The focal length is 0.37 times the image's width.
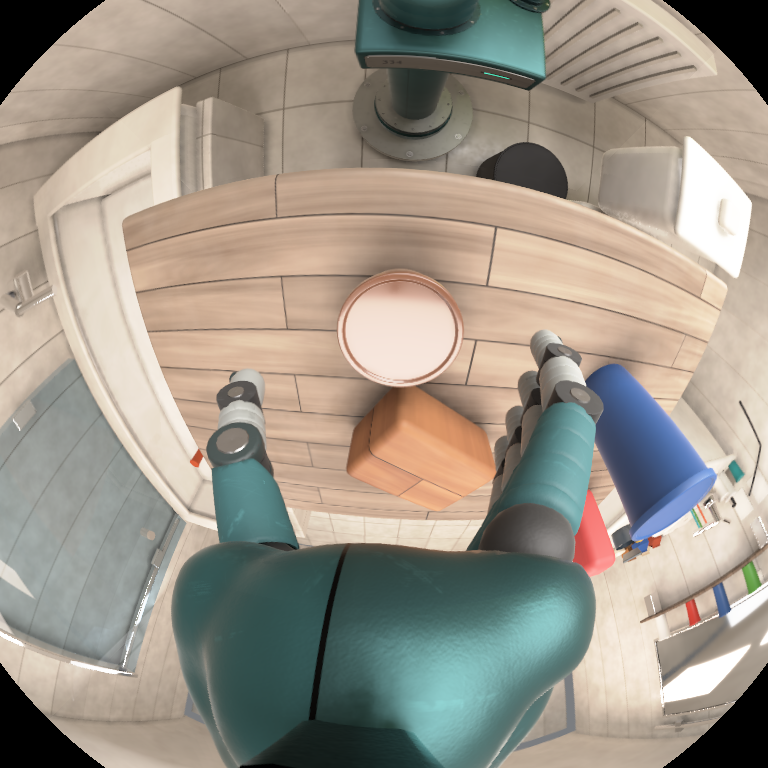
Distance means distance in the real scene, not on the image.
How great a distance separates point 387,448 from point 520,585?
0.254 meters

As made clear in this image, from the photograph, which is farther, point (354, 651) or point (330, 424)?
point (330, 424)

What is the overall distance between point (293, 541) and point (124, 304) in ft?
6.380

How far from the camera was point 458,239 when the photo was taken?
23.1 cm

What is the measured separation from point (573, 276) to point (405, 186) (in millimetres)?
190

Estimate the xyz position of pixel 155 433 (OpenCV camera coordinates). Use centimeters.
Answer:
(-162.9, 35.3, 156.3)

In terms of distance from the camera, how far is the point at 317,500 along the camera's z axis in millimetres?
503

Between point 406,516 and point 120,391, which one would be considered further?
point 120,391

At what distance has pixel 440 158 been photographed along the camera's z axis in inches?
35.60

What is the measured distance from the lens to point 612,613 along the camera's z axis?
54.60 inches

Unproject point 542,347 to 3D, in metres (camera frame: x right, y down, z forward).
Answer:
(0.068, -0.016, 0.109)

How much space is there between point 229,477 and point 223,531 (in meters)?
0.019

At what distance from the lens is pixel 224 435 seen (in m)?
0.096

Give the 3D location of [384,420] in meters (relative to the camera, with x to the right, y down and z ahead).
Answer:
(0.001, 0.038, 0.293)

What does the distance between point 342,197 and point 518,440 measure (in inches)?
9.24

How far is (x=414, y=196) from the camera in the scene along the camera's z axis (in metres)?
0.211

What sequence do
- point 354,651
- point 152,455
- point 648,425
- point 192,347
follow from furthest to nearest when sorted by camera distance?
point 152,455 → point 192,347 → point 648,425 → point 354,651

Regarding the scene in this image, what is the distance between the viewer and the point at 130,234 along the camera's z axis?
0.720ft

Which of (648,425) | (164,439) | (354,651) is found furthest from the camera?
(164,439)

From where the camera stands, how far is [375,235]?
235 mm

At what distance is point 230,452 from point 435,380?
0.863 feet

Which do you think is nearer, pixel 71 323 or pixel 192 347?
pixel 192 347

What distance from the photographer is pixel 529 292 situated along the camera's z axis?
0.833 feet
